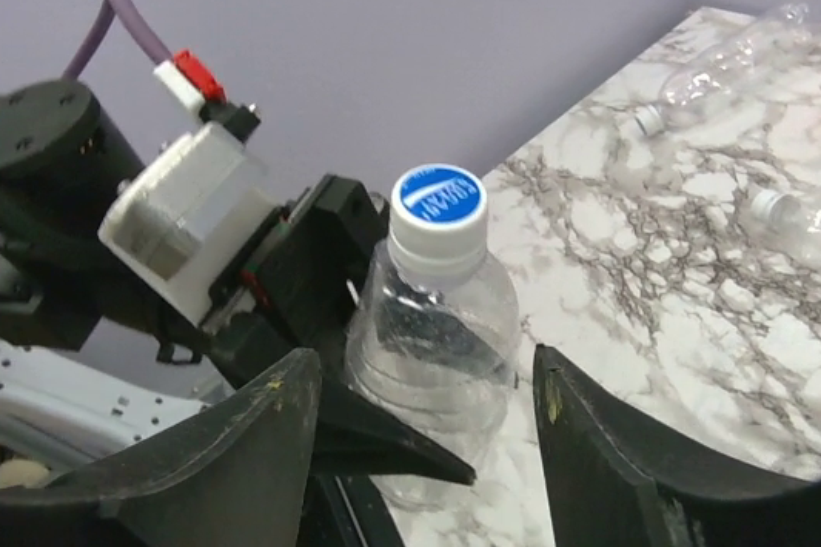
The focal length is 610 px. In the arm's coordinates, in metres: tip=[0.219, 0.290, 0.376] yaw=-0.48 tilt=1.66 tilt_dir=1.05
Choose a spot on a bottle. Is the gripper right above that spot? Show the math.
Bottle: pixel (428, 341)
Where the gripper would land: below the picture
Offset right in the picture: about -0.020 m
Offset up in the picture: about 0.043 m
Picture right, in the arm's axes = (cos(yaw), sin(yaw)) = (cos(-0.48), sin(-0.48)) = (0.887, -0.462)
Picture up, in the arm's axes = (-sin(yaw), cos(yaw)) = (0.462, 0.887)
Move = offset right * picture right + offset up * picture up = -0.020 * (0.887, -0.462) + 0.043 * (0.462, 0.887) = (0.002, 0.047) m
New position = tip + move = (0.219, 0.290) + (0.002, 0.047) = (0.221, 0.337) m
Distance to move = sqrt(0.002^2 + 0.047^2) = 0.047 m
Lined up (within 0.02 m)? 0.047 >= 0.02, so no
